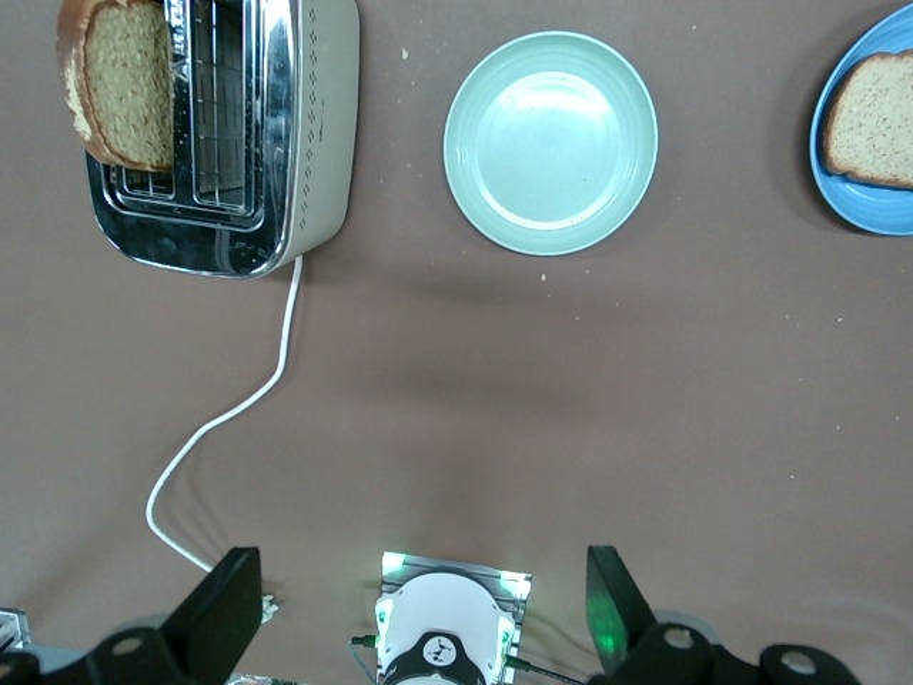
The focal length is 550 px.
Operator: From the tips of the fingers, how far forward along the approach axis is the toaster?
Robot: Along the tool axis, the toaster sits beyond the tool tip by 21.9 cm.
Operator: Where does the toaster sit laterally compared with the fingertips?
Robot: Taken left-right from the claw, the toaster is located 12.0 cm to the left.
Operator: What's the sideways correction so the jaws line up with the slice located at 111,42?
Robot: The horizontal offset in the image from the tool tip to the slice located at 111,42 is 20.6 cm to the left.
